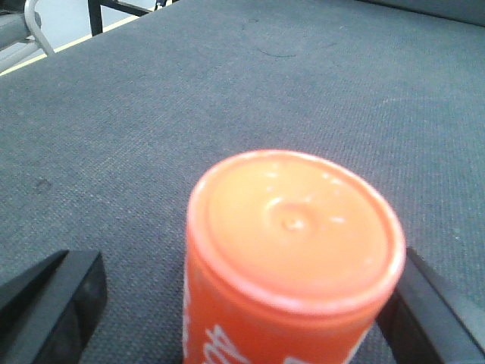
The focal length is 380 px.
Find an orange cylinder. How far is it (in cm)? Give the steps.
Location: (295, 255)
Edge pixels: (186, 257), (404, 257)
Span in the image = 404 − 186 = 218 px
Real span ≈ 4.5 cm
Depth = focal length × real span / span in the image = 380 × 4.5 / 218 = 7.8 cm
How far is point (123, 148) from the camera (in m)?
0.192
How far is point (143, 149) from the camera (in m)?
0.193
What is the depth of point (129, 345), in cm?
10.8
